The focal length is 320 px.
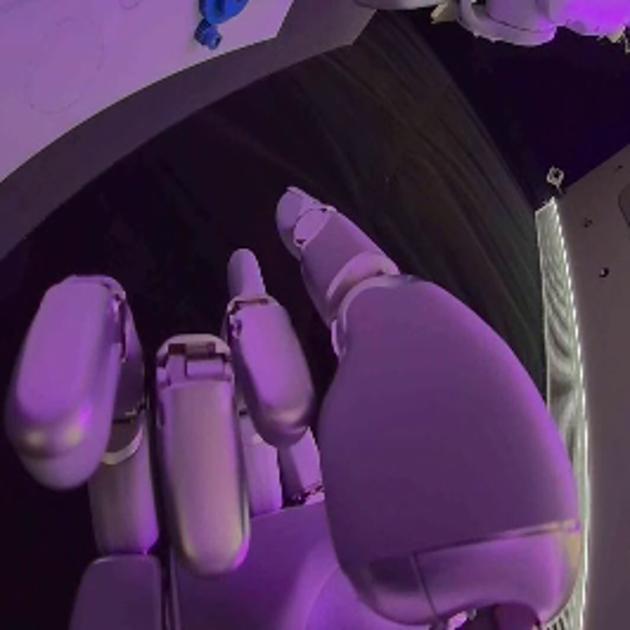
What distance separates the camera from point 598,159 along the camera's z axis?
6.825 feet

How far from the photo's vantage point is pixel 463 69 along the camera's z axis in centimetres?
223.2

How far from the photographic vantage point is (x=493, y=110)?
2260mm

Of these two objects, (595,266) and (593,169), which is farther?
(593,169)

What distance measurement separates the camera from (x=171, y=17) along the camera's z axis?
0.688 feet

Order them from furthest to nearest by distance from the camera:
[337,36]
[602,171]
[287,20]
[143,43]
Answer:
[602,171] > [337,36] > [287,20] > [143,43]

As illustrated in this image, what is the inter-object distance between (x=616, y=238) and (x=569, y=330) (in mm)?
716

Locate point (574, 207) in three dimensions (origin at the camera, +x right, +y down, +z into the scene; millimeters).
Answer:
(2157, -732, 2078)

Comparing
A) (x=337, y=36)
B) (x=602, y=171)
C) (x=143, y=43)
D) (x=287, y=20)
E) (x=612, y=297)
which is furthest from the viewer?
(x=602, y=171)

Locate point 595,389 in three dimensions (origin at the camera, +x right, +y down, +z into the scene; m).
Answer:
(1.331, 0.286, 1.146)

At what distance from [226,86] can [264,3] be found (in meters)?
0.123

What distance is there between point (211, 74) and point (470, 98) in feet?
8.921

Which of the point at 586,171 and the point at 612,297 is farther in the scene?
the point at 586,171

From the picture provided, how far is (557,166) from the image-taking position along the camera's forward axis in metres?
2.233

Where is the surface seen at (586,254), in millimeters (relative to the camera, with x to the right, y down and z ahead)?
(1850, -338, 1693)

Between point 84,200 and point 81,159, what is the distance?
0.130ft

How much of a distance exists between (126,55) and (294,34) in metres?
0.326

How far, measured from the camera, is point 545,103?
82.21 inches

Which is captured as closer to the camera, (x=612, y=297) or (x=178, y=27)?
(x=178, y=27)

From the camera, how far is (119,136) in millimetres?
278

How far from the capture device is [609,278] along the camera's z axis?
55.62 inches

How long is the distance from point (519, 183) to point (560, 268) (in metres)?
0.925

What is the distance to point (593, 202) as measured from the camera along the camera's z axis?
1906mm
